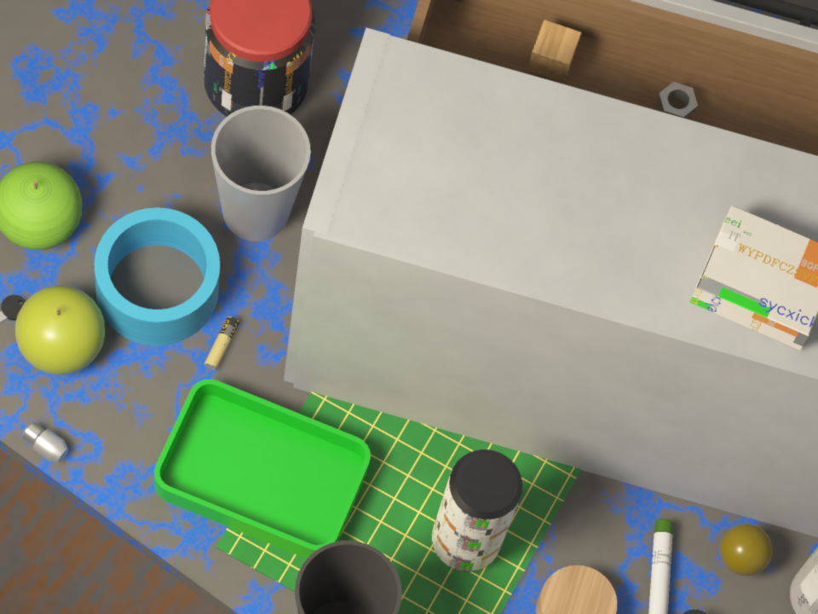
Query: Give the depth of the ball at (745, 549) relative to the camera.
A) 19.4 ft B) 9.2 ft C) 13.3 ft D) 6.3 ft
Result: D)
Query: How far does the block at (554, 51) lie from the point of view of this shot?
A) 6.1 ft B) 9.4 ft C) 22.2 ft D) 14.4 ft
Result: A)
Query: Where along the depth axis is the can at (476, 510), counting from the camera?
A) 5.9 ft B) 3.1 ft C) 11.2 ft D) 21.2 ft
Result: A)
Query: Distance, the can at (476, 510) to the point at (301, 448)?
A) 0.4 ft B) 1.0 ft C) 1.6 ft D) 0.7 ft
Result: D)
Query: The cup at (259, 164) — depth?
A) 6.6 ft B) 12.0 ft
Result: A)
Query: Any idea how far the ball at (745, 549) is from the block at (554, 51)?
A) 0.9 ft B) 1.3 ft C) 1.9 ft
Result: B)
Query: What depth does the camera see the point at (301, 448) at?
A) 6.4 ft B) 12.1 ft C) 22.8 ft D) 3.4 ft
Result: A)
